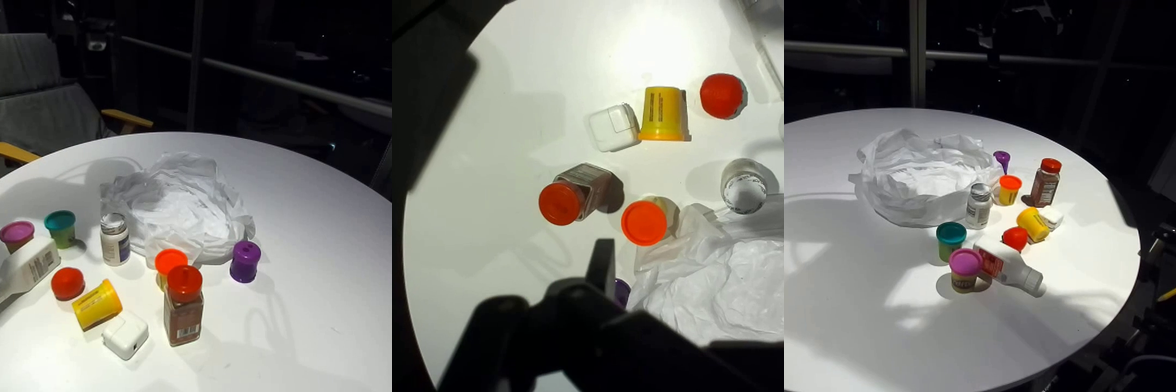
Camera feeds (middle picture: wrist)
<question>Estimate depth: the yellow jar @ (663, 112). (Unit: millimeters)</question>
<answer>411 millimeters.</answer>
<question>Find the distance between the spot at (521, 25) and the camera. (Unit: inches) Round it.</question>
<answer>19 inches.</answer>
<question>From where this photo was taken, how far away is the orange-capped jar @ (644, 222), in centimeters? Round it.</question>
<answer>44 centimeters.</answer>
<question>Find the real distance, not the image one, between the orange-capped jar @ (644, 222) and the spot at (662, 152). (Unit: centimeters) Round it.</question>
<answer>9 centimeters.</answer>
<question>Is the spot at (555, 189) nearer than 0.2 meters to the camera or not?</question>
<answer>No.</answer>
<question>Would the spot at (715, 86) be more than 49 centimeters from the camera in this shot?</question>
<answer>No.</answer>
